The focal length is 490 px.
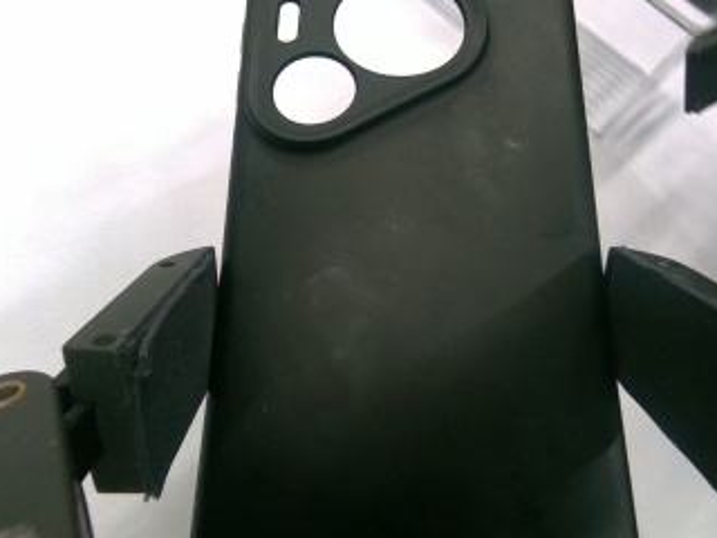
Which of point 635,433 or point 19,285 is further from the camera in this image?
point 635,433

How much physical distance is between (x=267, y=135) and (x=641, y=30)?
367 millimetres

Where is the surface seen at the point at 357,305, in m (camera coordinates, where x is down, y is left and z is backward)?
(0.007, 0.000, -0.090)

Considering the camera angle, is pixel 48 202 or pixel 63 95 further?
pixel 63 95

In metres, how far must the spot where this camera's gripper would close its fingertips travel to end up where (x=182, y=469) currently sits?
0.096

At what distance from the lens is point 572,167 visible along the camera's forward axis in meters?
0.096

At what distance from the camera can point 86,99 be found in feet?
0.675

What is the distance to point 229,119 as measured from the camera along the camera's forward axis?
8.65 inches

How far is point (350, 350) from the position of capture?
8.8 centimetres

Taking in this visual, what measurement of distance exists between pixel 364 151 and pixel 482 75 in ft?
0.102

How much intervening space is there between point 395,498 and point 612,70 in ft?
1.089

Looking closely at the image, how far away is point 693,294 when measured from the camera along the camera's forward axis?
0.235ft

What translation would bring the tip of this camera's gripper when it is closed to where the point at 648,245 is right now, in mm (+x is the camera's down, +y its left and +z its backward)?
(-14, -142, -141)

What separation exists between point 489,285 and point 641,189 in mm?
231

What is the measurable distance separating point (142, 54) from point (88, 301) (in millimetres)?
125

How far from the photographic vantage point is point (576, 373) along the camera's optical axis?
86mm

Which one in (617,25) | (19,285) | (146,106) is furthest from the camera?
(617,25)

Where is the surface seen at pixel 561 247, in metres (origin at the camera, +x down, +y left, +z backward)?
(-0.004, -0.038, -0.092)

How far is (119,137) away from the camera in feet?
0.660

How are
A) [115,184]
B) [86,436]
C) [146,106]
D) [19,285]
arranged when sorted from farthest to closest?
[146,106]
[115,184]
[19,285]
[86,436]

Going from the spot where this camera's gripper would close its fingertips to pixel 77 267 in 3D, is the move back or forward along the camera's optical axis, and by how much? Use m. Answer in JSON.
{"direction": "forward", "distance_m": 0.060}

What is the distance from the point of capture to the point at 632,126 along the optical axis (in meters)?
0.296

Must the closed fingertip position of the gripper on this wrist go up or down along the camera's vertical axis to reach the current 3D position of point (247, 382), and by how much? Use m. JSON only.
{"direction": "down", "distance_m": 0.018}

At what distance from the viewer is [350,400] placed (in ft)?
0.282

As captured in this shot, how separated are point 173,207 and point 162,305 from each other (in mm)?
129

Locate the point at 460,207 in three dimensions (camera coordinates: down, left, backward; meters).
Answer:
(-0.012, -0.020, -0.095)
